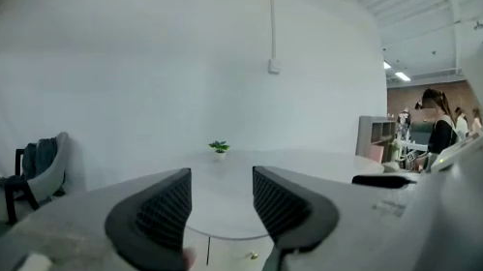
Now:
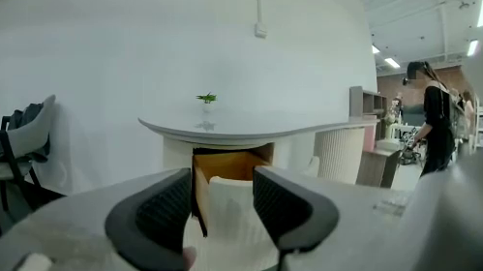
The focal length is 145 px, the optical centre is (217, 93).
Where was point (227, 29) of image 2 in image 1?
[241, 67]
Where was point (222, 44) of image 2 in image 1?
[235, 83]
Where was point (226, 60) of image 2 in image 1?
[239, 100]
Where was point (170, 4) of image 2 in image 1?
[181, 39]
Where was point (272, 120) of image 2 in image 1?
[281, 157]
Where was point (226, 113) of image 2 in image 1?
[237, 153]
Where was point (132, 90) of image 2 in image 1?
[144, 131]
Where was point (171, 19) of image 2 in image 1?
[183, 57]
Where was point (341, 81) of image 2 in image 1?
[350, 110]
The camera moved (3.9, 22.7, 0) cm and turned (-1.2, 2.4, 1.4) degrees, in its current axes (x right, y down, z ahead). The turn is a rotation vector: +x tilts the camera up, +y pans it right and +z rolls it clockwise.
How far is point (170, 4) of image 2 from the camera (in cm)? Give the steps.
In image 1: (181, 39)
Lens distortion: too large to triangulate
Estimated depth ~ 80.6 cm
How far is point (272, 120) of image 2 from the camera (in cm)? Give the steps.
In image 1: (281, 157)
Lens distortion: too large to triangulate
Estimated depth ~ 94.0 cm
